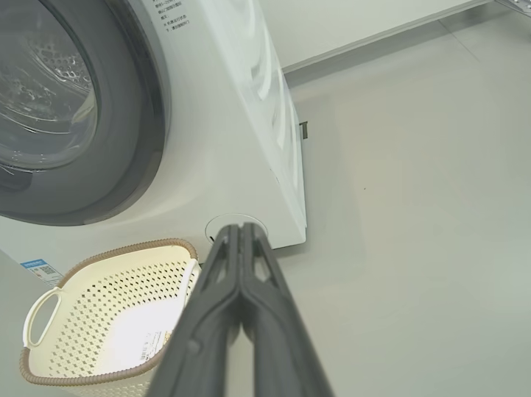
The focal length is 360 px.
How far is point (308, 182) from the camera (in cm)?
78.7
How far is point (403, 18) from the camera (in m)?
0.99
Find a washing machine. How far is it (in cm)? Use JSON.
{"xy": [105, 132], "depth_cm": 47.3}
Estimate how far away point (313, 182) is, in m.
0.78
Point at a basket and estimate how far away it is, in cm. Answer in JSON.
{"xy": [95, 355], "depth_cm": 64.5}
